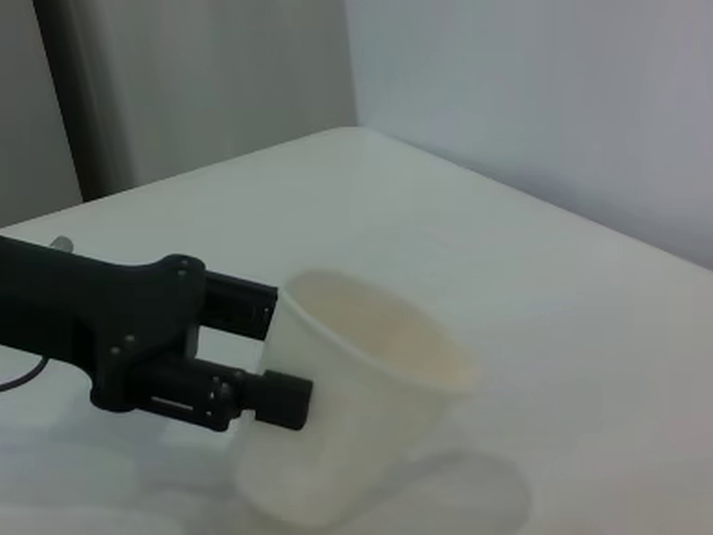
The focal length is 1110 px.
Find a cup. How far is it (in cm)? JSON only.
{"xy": [342, 416], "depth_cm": 41.1}
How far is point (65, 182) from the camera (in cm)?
229.9
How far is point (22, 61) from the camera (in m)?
2.173
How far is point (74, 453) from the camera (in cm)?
53.6
